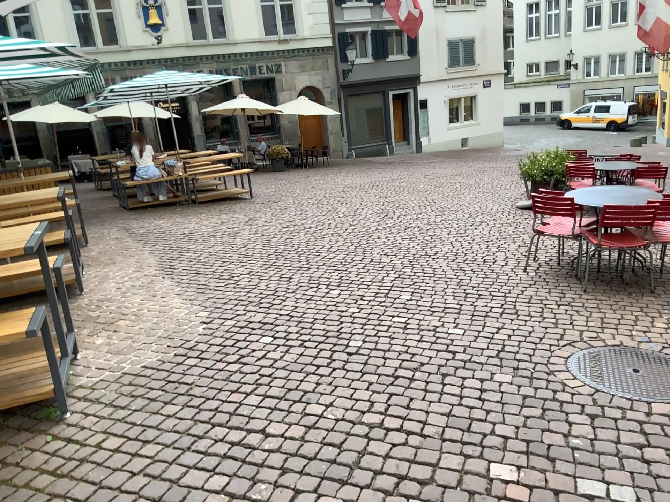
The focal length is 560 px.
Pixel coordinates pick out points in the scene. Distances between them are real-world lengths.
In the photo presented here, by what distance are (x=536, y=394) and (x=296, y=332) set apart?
167cm

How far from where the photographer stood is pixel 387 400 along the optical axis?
9.66 ft

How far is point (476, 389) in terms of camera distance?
119 inches

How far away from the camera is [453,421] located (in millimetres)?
2730

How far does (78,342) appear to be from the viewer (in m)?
3.85

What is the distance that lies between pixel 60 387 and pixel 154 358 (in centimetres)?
66

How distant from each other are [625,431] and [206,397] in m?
2.11

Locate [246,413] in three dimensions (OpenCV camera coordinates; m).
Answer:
(-0.43, 0.83, 2.86)

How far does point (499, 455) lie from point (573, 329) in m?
1.72

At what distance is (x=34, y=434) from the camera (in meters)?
2.80

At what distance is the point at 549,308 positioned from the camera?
4262 millimetres

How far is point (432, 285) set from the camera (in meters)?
4.91

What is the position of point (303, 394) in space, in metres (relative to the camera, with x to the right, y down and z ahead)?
(-0.14, 0.78, 3.03)

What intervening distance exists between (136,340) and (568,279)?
12.0 ft

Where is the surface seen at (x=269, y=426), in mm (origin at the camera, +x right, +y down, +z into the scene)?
(-293, 860, 2729)

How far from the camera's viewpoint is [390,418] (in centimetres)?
277

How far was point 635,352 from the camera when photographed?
3.47m
